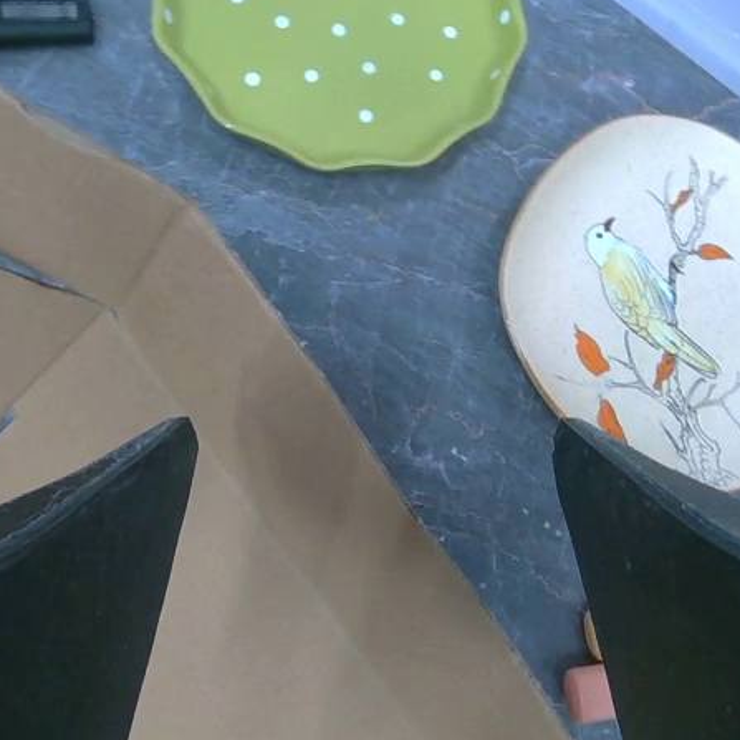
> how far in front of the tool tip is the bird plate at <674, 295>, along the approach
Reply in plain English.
Still 168 millimeters.
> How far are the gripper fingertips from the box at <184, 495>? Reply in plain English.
Approximately 45 millimeters.
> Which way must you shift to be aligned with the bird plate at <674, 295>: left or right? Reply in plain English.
Easy: right.
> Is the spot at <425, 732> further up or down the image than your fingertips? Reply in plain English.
In the image, the spot at <425, 732> appears further down.
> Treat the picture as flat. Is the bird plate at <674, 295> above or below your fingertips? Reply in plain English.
The bird plate at <674, 295> appears above the fingertips in the picture.
